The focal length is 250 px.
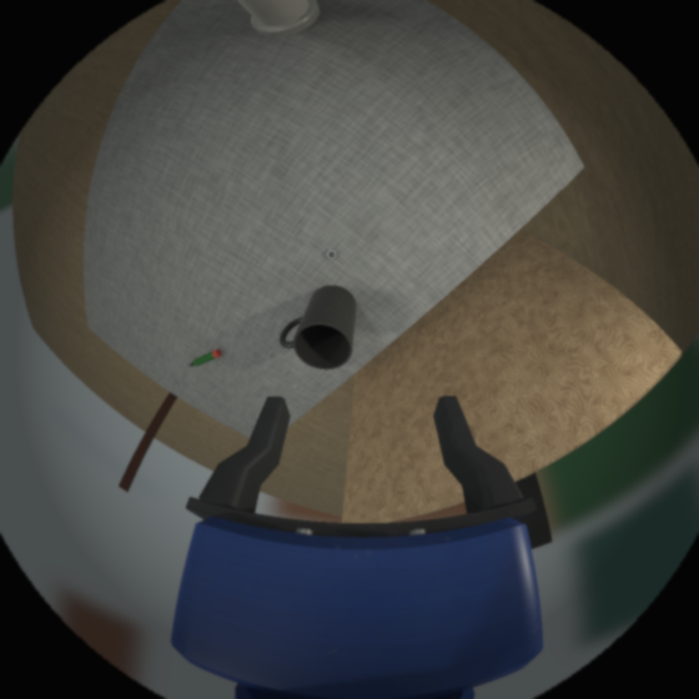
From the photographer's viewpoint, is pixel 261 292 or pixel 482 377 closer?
pixel 261 292

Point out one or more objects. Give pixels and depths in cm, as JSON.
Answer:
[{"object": "mug", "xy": [323, 338], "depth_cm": 37.3}, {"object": "marker", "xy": [206, 357], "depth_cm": 45.8}]

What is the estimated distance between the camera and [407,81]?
0.541ft

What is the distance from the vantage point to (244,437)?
2453mm

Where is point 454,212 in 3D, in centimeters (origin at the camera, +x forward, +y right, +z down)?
(27.5, 14.3, -18.5)

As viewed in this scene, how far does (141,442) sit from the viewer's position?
1012 mm

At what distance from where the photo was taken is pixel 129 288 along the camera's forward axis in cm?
37.4

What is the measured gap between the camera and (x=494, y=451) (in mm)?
454

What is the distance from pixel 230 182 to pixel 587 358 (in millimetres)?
736

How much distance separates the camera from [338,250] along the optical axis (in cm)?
32.6

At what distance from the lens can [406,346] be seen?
3.336ft

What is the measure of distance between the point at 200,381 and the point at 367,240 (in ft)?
1.684

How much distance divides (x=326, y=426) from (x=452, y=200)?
2.091 meters

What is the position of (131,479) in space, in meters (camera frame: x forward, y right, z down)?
(0.840, -1.215, 0.727)

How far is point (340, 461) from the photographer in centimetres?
257.9

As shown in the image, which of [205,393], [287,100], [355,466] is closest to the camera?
[287,100]

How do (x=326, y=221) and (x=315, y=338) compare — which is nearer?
(x=326, y=221)

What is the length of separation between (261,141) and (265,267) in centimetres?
19.2
